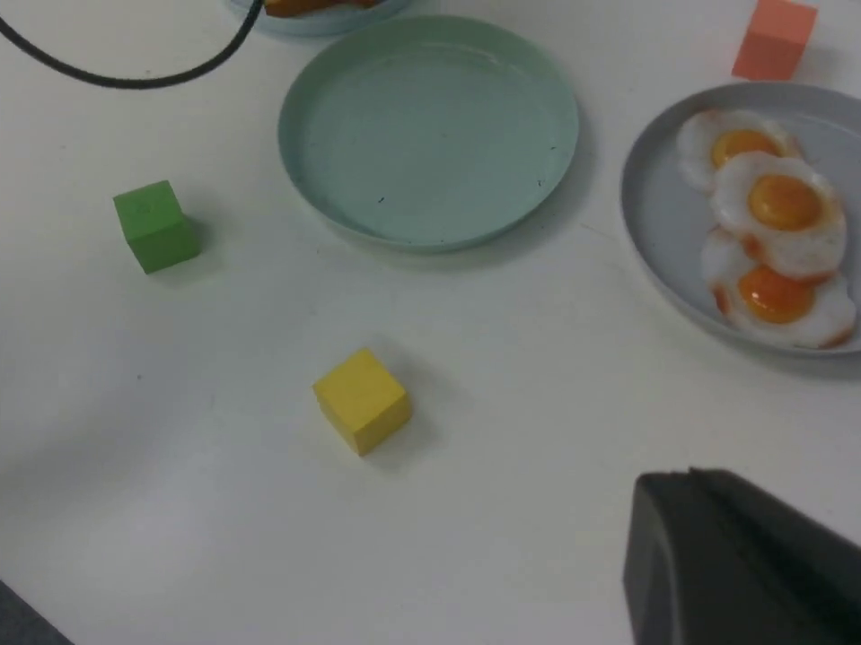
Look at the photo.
<question>I'm about to grab the green cube @ (x=155, y=227). How wide is it?</question>
<answer>Looks like 1.4 inches.</answer>
<question>Tell me the width of the yellow cube @ (x=364, y=397) in the real world.</question>
<answer>roughly 1.5 inches</answer>
<question>So how far is the green cube @ (x=155, y=227) from the yellow cube @ (x=364, y=397)?</question>
<answer>Somewhere around 6.5 inches.</answer>
<question>distance camera the yellow cube @ (x=364, y=397)</question>
<answer>It's roughly 16.1 inches from the lens.</answer>
